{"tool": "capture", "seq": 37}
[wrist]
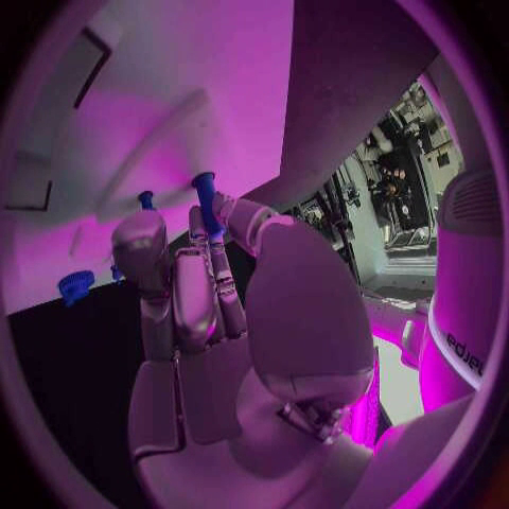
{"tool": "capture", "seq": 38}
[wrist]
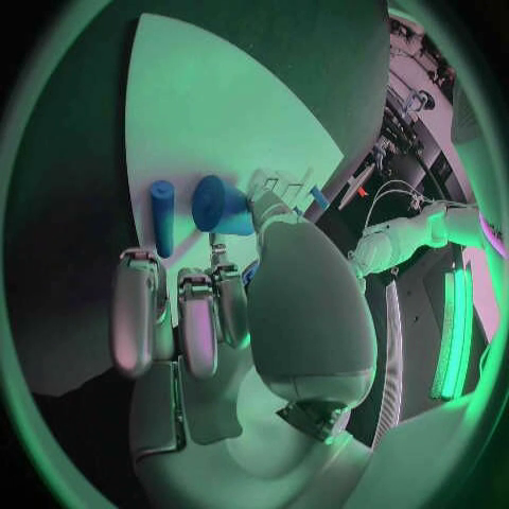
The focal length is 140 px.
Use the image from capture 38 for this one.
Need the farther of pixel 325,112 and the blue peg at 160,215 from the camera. My answer is pixel 325,112.
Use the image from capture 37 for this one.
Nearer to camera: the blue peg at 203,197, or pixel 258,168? The nearer one is the blue peg at 203,197.
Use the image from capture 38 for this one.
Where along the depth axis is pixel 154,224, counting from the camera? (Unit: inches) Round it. That's 3 inches.
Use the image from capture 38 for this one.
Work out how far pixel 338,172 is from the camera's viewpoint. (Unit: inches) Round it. It's 14 inches away.
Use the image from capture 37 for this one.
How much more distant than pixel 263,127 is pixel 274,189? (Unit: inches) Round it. Around 7 inches deeper.
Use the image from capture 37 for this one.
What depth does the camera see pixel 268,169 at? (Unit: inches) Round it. I'd estimate 7 inches.
